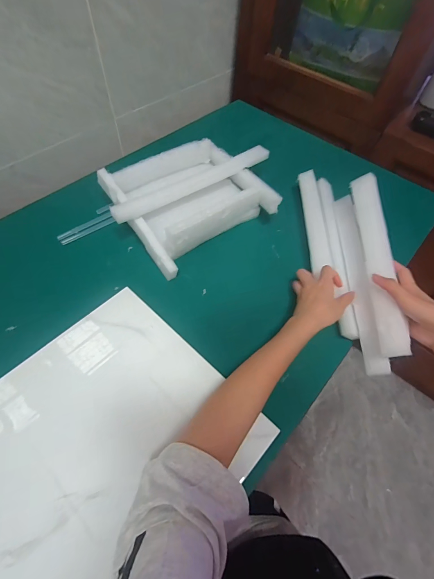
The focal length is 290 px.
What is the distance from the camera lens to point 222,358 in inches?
15.90

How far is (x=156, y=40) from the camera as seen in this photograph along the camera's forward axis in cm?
60.2

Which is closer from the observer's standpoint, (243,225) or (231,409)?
(231,409)

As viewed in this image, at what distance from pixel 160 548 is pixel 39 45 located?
0.688m

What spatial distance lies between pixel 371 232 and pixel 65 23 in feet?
1.984

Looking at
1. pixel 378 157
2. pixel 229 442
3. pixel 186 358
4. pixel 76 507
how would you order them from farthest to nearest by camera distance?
pixel 378 157 > pixel 186 358 > pixel 76 507 > pixel 229 442

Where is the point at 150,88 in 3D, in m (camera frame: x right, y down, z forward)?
(-0.150, -0.451, 0.652)

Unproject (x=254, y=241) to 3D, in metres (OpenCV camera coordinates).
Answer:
(0.069, -0.089, 0.538)

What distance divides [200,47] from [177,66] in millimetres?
83

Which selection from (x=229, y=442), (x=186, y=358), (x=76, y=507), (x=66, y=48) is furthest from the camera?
(x=66, y=48)

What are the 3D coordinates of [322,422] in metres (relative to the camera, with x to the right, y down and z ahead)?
(0.389, 0.490, 1.071)

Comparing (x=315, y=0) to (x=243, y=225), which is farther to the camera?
(x=315, y=0)

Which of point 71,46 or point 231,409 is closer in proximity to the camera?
point 231,409

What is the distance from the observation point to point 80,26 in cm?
50.3

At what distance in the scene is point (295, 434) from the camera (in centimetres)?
104.1

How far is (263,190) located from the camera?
51.1 cm

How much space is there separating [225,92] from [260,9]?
0.666 feet

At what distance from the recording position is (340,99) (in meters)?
0.683

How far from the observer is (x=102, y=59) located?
555mm

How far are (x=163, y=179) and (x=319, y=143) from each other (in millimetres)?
395

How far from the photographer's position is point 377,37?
2.156ft

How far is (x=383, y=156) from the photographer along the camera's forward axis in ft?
2.275

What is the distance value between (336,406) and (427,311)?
0.863 metres
